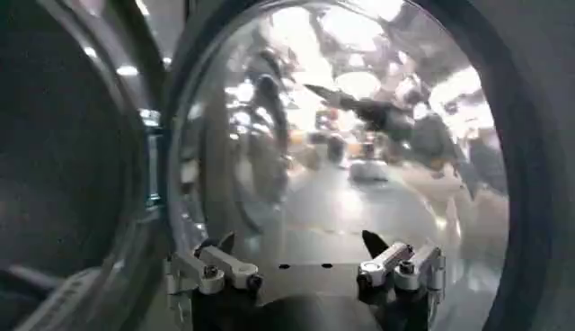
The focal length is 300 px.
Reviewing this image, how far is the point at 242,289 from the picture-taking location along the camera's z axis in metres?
0.135

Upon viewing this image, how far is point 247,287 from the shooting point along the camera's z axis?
5.32 inches
